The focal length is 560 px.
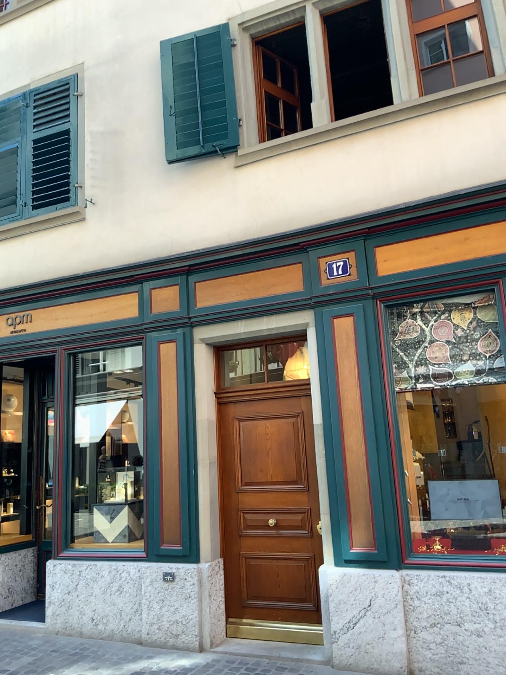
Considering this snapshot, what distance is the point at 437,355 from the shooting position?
14.9 ft

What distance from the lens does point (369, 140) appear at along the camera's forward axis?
4863 millimetres

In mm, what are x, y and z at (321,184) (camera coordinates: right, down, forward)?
(597, -1334, 4980)

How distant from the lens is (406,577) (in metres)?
4.17

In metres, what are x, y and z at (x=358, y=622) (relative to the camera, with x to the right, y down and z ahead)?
(0.78, 2.15, 4.23)

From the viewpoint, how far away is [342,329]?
15.4 ft

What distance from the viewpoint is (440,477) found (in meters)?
4.64

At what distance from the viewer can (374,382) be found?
4.54 m

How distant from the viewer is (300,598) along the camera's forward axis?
190 inches

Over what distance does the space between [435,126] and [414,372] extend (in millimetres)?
2025

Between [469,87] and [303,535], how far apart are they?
13.0 ft

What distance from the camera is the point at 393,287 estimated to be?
4598 millimetres

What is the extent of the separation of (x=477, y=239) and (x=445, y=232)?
0.25 m

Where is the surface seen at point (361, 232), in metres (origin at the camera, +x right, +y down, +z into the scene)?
(0.90, -0.87, 4.72)

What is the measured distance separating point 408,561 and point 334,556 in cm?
56

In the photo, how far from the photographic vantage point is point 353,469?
4488 mm
